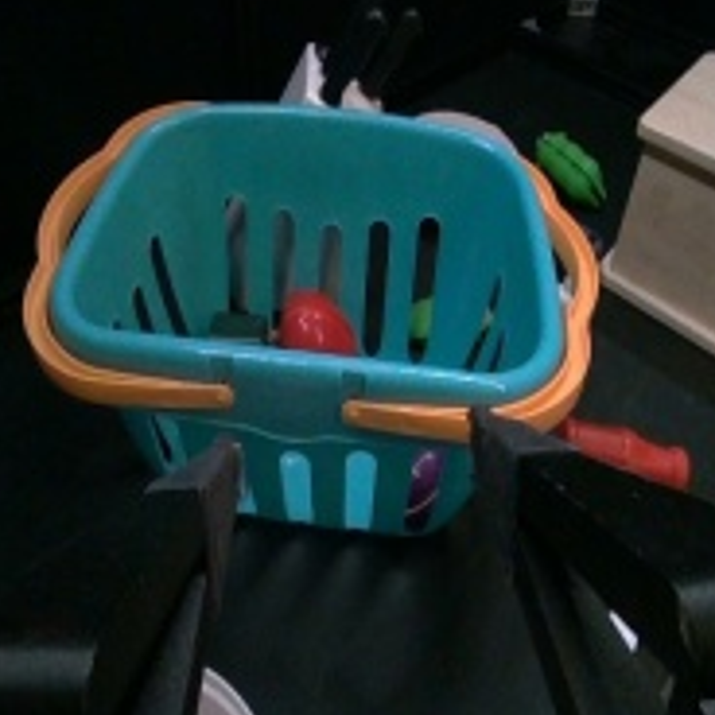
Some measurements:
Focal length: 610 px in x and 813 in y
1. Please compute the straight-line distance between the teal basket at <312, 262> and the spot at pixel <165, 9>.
19.5 centimeters.
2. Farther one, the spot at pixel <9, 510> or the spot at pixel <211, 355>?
The spot at pixel <9, 510>.
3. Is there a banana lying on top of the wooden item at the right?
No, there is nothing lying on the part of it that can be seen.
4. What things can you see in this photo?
There is a teal basket with orange handles, a red rounded object inside it, a green object, a red handle-like object, a pale wooden box-like item and dark gripper fingers.
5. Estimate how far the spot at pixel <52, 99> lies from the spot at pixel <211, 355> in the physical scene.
27.3 centimeters.
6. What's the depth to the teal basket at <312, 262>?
41.2 centimeters.
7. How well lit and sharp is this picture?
Dim and slightly blurry.
